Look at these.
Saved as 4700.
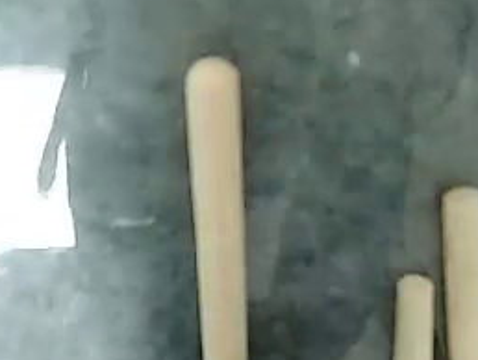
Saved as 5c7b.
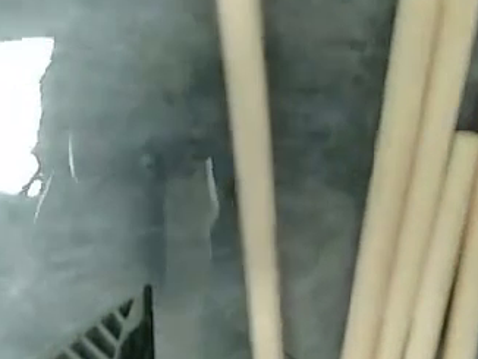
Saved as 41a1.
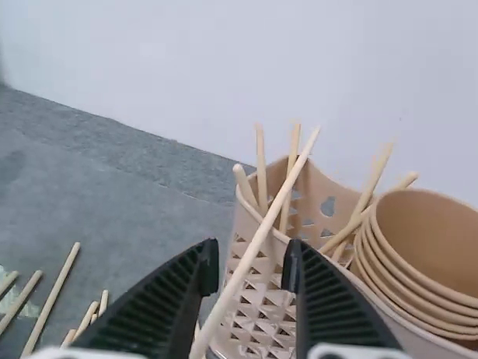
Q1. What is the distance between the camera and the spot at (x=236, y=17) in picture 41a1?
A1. 43.0 centimetres.

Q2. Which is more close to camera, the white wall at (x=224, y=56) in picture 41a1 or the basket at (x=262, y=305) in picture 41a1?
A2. The basket.

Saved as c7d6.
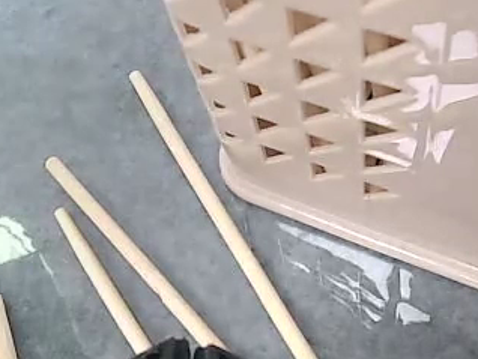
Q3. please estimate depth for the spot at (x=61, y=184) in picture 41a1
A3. 39.1 centimetres.

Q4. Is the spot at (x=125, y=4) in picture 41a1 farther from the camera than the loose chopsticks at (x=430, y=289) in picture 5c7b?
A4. Yep.

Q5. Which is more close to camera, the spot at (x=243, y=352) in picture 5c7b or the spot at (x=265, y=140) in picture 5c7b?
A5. The spot at (x=265, y=140) in picture 5c7b.

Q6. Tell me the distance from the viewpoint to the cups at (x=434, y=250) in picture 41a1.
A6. 19.9 centimetres.

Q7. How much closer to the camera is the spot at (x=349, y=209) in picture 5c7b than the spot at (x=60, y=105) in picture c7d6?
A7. 14.4 centimetres.

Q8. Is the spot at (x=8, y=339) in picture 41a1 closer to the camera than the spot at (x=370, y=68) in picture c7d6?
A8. Nope.

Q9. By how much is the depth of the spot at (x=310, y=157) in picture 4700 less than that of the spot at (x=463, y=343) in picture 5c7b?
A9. 3.1 centimetres.

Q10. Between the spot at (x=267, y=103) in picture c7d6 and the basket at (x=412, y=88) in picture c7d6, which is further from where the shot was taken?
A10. The spot at (x=267, y=103) in picture c7d6.

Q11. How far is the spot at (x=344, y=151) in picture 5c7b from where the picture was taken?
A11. 11.2 centimetres.

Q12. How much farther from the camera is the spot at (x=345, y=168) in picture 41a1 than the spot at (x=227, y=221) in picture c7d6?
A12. 27.1 centimetres.

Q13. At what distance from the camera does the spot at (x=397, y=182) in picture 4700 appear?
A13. 9.7 centimetres.

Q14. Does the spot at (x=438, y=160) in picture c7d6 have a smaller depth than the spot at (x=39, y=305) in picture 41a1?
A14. Yep.

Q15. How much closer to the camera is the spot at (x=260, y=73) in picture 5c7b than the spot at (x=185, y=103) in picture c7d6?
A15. 15.0 centimetres.

